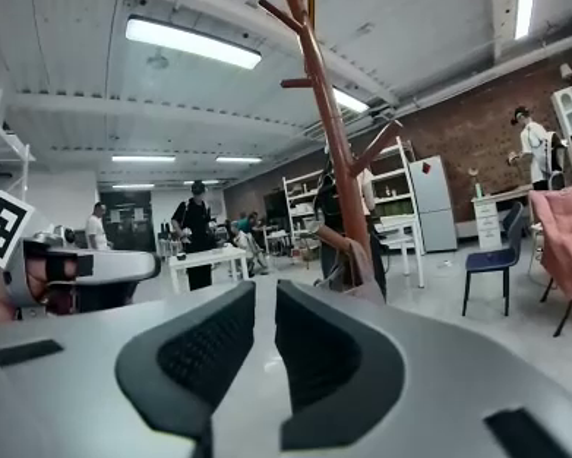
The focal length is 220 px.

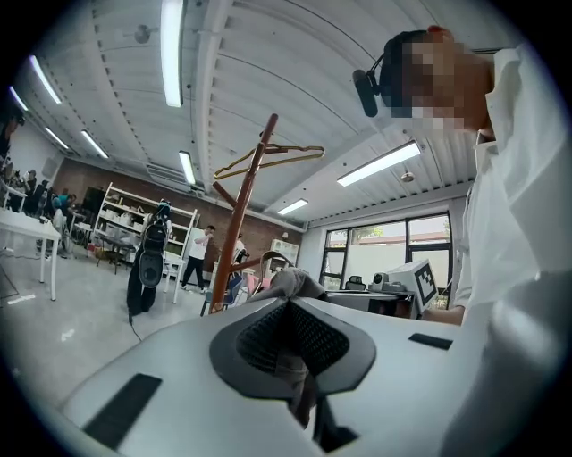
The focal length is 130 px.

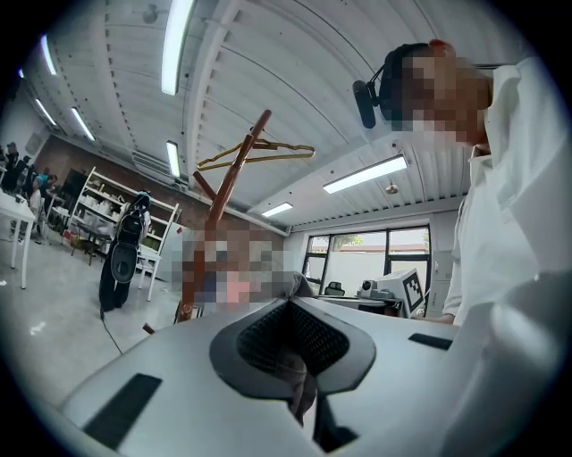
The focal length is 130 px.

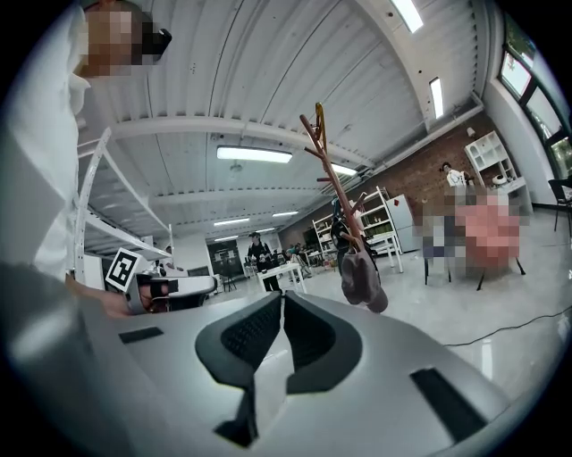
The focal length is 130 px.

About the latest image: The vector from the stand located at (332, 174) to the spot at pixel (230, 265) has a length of 5.54 meters.
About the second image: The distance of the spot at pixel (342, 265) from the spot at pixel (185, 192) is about 5.28 meters.
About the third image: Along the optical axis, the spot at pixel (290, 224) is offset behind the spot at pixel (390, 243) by 2.47 meters.
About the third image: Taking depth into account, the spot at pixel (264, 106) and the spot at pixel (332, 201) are 2.29 meters apart.
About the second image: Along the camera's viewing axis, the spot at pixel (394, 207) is 2.45 meters out.
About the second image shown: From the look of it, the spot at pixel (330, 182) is 2.58 meters from the camera.
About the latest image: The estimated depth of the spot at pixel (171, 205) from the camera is 2.79 meters.
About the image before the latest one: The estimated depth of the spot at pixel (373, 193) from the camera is 2.30 meters.
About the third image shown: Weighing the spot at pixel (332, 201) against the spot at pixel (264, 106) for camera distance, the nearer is the spot at pixel (264, 106).
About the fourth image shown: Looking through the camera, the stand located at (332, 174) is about 0.54 meters away.
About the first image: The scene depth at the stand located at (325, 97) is 0.31 meters.
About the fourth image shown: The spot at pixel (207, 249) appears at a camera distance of 4.91 meters.
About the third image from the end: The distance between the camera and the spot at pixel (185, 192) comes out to 3.57 meters.
